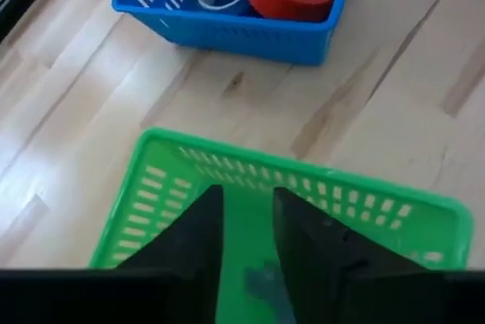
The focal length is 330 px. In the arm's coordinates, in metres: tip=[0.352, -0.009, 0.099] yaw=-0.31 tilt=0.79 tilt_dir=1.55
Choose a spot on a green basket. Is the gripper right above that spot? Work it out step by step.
Green basket: at (415, 220)
Where the gripper would land: (279, 235)
Gap right in the image ~ 0.061 m
Gap up in the image ~ -0.001 m
Image right, in the arm's axes = (cos(yaw), sin(yaw)) = (cos(-0.31), sin(-0.31)) = (0.952, -0.305)
Image up, in the arm's axes = (-sin(yaw), cos(yaw)) = (0.305, 0.952)
Move = gap right * image right + gap up * image up = 0.061 * (0.952, -0.305) + (-0.001) * (0.305, 0.952) = (0.058, -0.020) m
New position = tip + move = (0.352, -0.009) + (0.058, -0.020) = (0.410, -0.029) m
Distance to move = sqrt(0.058**2 + (-0.020)**2) = 0.061 m
Lined up (within 0.02 m)? 0.061 >= 0.02, so no
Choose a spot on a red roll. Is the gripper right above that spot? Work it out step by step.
Red roll: at (283, 0)
Where the gripper would land: (279, 235)
Gap right in the image ~ 0.016 m
Gap up in the image ~ 0.130 m
Image right, in the arm's axes = (cos(yaw), sin(yaw)) = (cos(-0.31), sin(-0.31)) = (0.952, -0.305)
Image up, in the arm's axes = (-sin(yaw), cos(yaw)) = (0.305, 0.952)
Move = gap right * image right + gap up * image up = 0.016 * (0.952, -0.305) + 0.130 * (0.305, 0.952) = (0.055, 0.119) m
New position = tip + move = (0.352, -0.009) + (0.055, 0.119) = (0.407, 0.110) m
Distance to move = sqrt(0.055**2 + 0.119**2) = 0.131 m
Lined up (within 0.02 m)? 0.131 >= 0.02, so no
